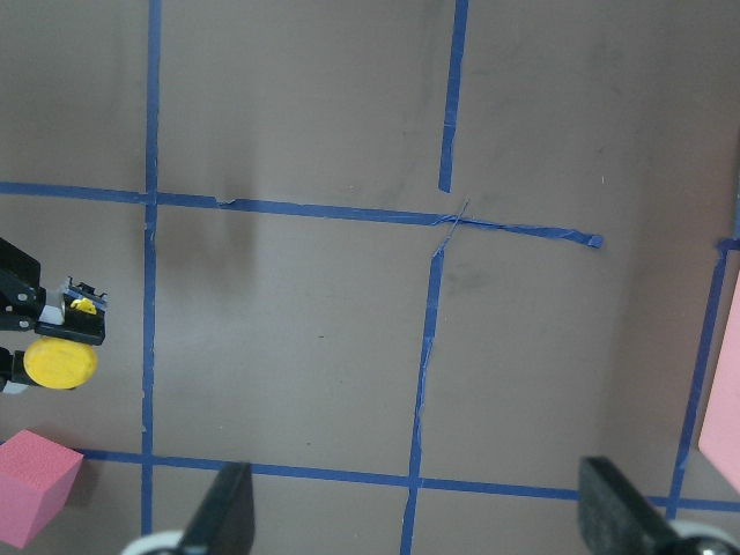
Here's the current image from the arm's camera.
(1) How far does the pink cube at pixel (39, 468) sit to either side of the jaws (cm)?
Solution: It's 29.5 cm left.
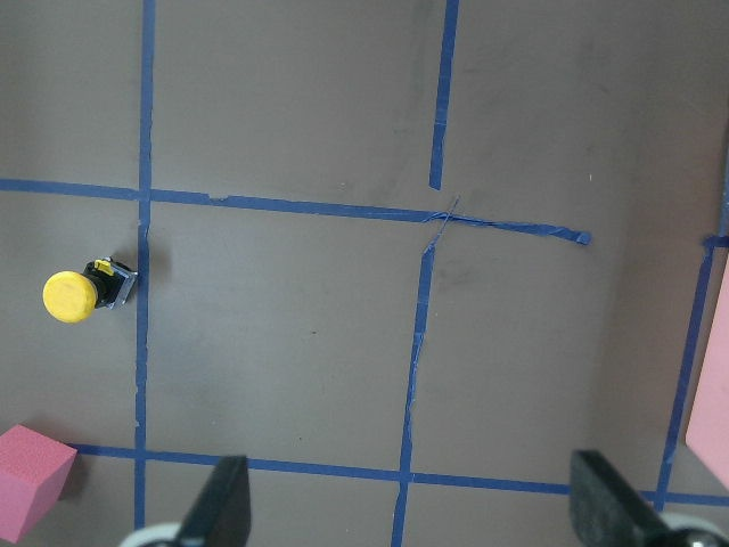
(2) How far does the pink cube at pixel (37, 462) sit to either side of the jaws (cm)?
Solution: It's 29.7 cm left.
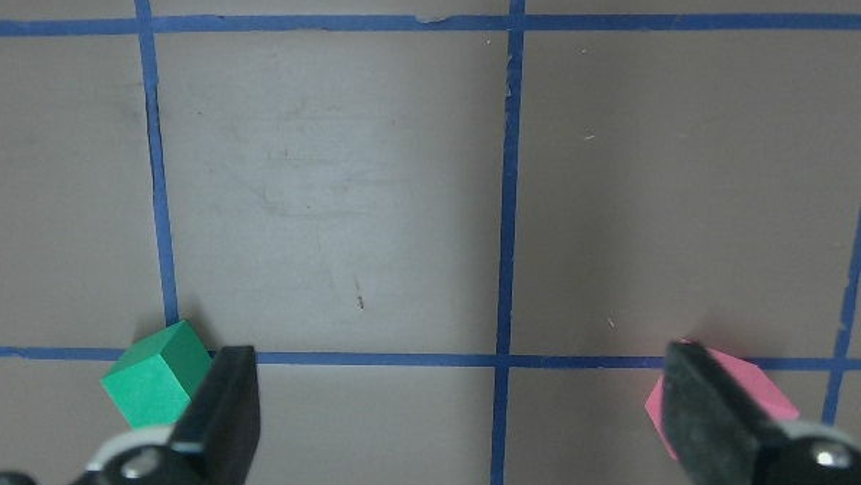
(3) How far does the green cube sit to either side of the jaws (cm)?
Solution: It's 18.4 cm left.
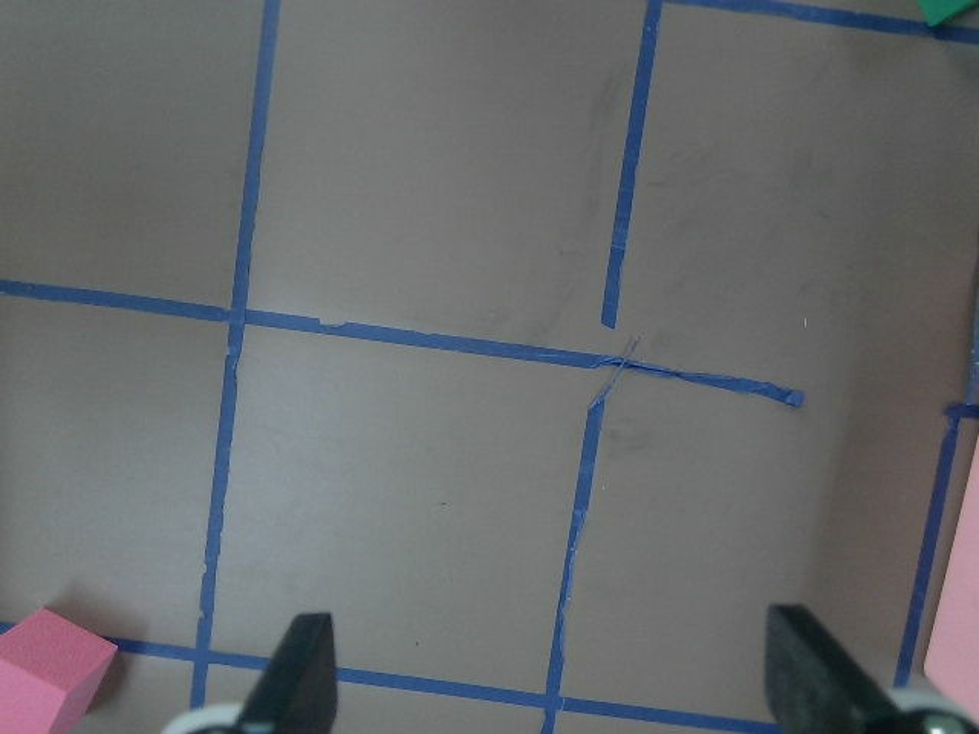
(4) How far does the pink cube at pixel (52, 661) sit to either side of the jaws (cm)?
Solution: It's 29.4 cm left.
